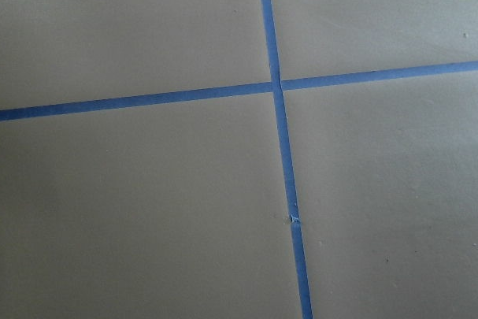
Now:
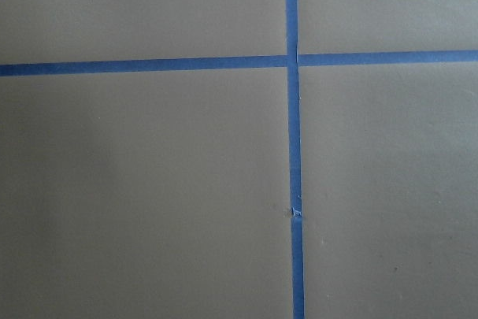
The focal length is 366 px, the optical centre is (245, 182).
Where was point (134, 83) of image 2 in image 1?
[137, 116]
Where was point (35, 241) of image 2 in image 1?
[51, 272]
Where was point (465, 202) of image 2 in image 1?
[437, 195]
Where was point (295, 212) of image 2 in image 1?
[294, 218]
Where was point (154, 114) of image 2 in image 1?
[158, 142]
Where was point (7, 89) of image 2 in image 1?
[16, 131]
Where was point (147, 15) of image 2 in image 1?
[144, 55]
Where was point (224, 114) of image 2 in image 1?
[222, 137]
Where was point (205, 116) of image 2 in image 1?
[204, 141]
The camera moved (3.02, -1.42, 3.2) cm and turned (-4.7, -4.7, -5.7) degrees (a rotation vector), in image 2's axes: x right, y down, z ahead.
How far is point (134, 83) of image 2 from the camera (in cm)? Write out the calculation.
Same point in image 1: (137, 116)
Lens distortion: small
Corrected for the turn = (137, 116) rotated by (4.7, 4.7, 5.7) degrees = (176, 77)
Disparity in x = 176 - 134 = 42 px
Pixels from centre = 176 - 245 = -69 px
Depth = (focal length * move right - pixels from centre * move ahead) / disparity = (366 * 3.02 - (-69) * 3.2) / 42 = (1105.32 - (-220.8)) / 42 = 1326.12 / 42 = 31.6 cm
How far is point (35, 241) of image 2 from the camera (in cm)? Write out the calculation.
Same point in image 1: (51, 272)
Lens distortion: small
Corrected for the turn = (51, 272) rotated by (4.7, 4.7, 5.7) degrees = (84, 221)
Disparity in x = 84 - 35 = 49 px
Pixels from centre = 84 - 245 = -161 px
Depth = (focal length * move right - pixels from centre * move ahead) / disparity = (366 * 3.02 - (-161) * 3.2) / 49 = (1105.32 - (-515.2)) / 49 = 1620.52 / 49 = 33.1 cm
